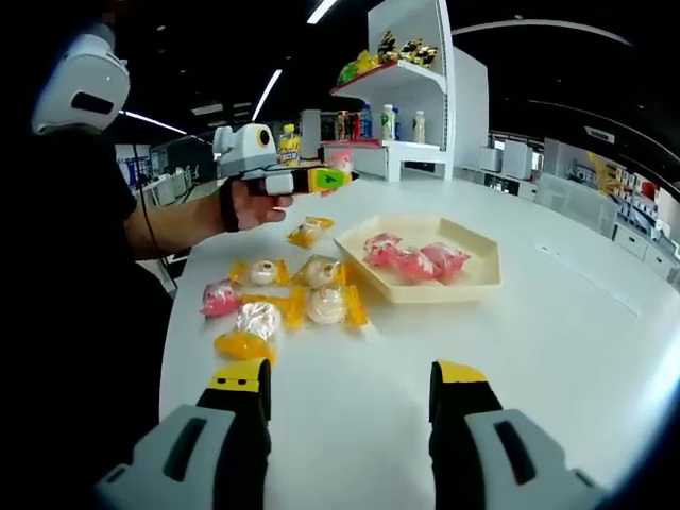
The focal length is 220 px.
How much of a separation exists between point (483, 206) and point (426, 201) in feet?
0.60

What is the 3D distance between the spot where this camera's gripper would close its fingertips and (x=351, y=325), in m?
0.06

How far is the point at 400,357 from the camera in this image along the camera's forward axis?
0.506ft

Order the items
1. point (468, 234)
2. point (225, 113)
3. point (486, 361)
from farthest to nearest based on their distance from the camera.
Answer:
1. point (225, 113)
2. point (468, 234)
3. point (486, 361)

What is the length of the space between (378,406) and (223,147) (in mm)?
315

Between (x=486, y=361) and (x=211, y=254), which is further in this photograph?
(x=211, y=254)

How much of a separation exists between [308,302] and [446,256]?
156mm

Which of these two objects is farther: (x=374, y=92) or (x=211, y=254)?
(x=374, y=92)

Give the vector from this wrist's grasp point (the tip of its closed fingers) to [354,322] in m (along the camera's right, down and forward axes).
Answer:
(-0.008, -0.001, 0.050)

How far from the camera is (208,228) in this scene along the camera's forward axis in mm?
291

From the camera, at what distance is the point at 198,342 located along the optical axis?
0.16 m

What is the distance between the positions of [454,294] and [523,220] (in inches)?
19.31

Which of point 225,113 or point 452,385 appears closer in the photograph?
point 452,385

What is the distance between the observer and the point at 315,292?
0.625 ft

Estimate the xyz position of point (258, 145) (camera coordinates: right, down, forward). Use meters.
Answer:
(-0.117, -0.142, 0.246)

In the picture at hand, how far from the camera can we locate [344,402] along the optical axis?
122mm

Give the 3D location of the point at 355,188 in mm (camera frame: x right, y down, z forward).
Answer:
(18, -217, 705)

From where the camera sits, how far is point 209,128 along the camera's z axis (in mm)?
4016

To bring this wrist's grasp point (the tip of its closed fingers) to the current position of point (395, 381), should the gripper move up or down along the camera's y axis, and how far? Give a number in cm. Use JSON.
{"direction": "down", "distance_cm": 3.2}

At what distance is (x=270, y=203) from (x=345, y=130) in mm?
1171

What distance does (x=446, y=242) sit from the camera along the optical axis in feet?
1.05

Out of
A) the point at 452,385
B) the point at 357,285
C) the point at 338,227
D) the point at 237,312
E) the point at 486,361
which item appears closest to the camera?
the point at 452,385

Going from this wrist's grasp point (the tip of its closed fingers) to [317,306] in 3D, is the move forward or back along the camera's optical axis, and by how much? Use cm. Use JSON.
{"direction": "forward", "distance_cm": 5.3}

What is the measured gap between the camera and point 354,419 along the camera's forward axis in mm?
111

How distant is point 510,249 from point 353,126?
1.23 metres

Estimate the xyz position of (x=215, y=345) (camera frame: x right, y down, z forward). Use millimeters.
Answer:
(-109, 73, 146)

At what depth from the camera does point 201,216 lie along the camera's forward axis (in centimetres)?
28.0
